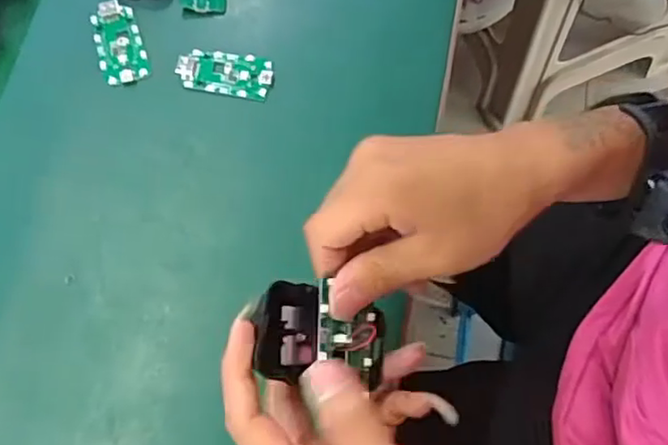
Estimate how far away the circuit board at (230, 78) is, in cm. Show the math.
Edge pixels: (176, 64), (274, 81)
True size ≈ 6.8 cm
Size in the image = √((274 − 176)² + (81 − 64)²) = 99 px
Focal length ≈ 620 px
Distance from the camera = focal length × true size / size in the image = 620 × 6.8 / 99 = 42.6 cm
